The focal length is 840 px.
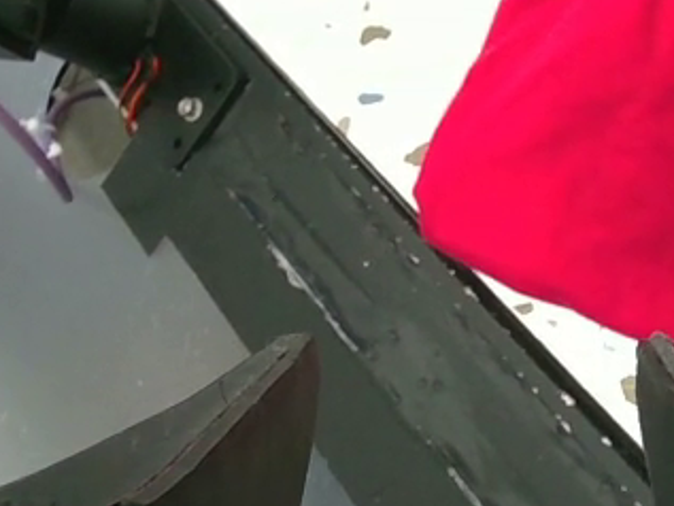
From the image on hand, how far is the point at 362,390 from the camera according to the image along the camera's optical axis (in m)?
0.400

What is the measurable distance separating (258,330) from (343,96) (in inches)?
5.05

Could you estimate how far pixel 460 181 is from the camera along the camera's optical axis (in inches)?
13.95

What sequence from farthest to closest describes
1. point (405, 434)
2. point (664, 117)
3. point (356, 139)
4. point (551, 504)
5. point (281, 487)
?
1. point (356, 139)
2. point (405, 434)
3. point (551, 504)
4. point (664, 117)
5. point (281, 487)

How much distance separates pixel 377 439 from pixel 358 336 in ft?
0.162

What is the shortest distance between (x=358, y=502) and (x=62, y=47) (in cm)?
29.7

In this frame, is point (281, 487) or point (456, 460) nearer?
point (281, 487)

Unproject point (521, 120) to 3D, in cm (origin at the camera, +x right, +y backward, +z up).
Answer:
(7.5, -33.5, 5.4)

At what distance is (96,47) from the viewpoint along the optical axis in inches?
19.68

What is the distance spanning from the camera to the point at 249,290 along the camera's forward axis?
0.452m

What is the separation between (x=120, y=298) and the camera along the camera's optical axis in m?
0.514

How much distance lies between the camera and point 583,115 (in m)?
0.319

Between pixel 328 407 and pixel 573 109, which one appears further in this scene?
pixel 328 407

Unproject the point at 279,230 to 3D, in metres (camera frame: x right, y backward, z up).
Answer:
(-0.028, -0.447, 0.012)

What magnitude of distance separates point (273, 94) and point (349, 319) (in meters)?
0.136

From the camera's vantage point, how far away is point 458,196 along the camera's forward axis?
0.355 metres

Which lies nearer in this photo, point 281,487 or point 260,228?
point 281,487

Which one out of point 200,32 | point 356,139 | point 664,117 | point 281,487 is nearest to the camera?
point 281,487

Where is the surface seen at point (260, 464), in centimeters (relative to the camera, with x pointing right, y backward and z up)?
(-1.0, -11.5, -2.8)

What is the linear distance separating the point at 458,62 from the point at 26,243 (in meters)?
0.324

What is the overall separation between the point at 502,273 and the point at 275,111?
175 millimetres

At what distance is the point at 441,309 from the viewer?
38.1 cm

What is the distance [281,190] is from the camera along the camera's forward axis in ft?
1.478
